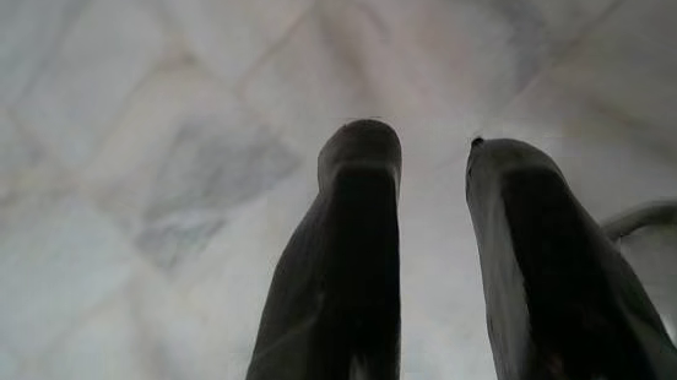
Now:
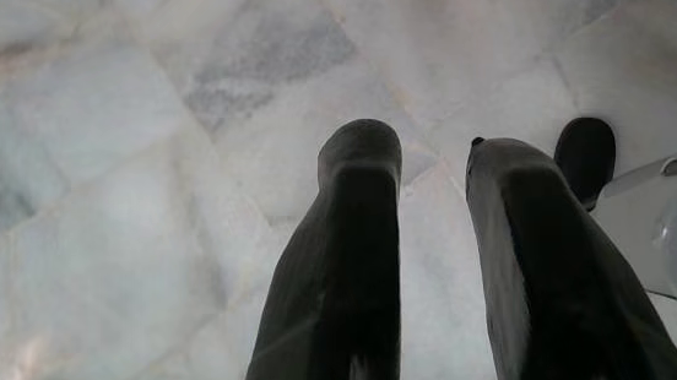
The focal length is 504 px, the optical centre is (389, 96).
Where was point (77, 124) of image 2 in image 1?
[25, 289]
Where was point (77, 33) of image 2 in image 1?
[13, 193]
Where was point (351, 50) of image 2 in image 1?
[294, 163]
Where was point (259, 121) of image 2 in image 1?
[215, 251]
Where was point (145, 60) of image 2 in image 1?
[88, 208]
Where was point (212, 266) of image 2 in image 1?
out of view
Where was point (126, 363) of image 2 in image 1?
out of view
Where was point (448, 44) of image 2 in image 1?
hidden
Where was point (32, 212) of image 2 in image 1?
out of view
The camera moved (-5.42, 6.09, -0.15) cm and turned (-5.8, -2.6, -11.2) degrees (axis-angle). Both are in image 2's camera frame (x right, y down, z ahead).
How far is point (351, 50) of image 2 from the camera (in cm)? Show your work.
Match in image 1: (294, 163)
Lens distortion: small
Without the rotation = (294, 163) rotated by (5.8, 2.6, 11.2) degrees = (312, 94)
Parallax in y = 94 - 50 = 44 px
Pixels from centre = 94 - 96 = -2 px
Depth = (focal length * move down - pixels from centre * move ahead) / parallax = (504 * 6.09 - (-2) * (-0.15)) / 44 = (3069.36 - 0.3) / 44 = 3069.06 / 44 = 69.8 cm
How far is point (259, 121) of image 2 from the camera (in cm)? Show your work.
Match in image 1: (215, 251)
Lens distortion: small
Without the rotation = (215, 251) rotated by (5.8, 2.6, 11.2) degrees = (223, 162)
Parallax in y = 162 - 121 = 41 px
Pixels from centre = 162 - 96 = 66 px
Depth = (focal length * move down - pixels from centre * move ahead) / parallax = (504 * 6.09 - 66 * (-0.15)) / 41 = (3069.36 - (-9.9)) / 41 = 3079.26 / 41 = 75.1 cm
